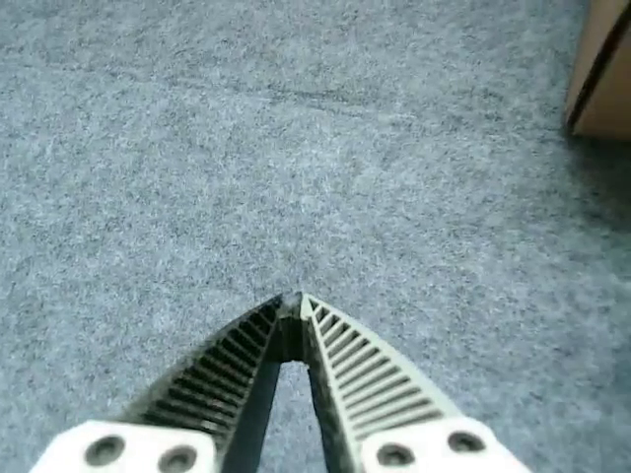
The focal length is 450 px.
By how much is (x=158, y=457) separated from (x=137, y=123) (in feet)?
0.774

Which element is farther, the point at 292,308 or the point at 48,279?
the point at 48,279

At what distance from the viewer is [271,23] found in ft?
0.951

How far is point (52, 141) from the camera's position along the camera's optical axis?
272mm

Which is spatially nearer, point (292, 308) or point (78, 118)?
point (292, 308)

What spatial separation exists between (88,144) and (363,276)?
182 millimetres

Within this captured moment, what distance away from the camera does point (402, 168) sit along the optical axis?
22.9 cm

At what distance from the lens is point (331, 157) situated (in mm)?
239

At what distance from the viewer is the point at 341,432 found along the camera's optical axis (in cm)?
8.3

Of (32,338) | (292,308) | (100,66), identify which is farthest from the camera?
(100,66)

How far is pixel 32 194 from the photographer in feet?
0.841

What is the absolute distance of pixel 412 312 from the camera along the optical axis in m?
0.197

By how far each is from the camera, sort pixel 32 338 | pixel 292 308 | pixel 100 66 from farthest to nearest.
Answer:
pixel 100 66
pixel 32 338
pixel 292 308

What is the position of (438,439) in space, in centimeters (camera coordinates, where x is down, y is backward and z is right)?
(3.4, -7.4, 2.1)

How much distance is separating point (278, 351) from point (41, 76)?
0.930 ft

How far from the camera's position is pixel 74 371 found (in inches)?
8.20

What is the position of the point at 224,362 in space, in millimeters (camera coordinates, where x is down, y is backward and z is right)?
(29, -98, -19)

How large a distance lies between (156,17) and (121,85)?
62 millimetres

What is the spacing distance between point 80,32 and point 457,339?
1.033ft

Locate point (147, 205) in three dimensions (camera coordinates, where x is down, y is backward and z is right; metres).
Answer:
(-0.014, -0.242, -0.087)

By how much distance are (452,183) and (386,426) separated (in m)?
0.161

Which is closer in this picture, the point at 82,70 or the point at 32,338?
the point at 32,338

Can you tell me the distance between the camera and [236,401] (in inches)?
3.42
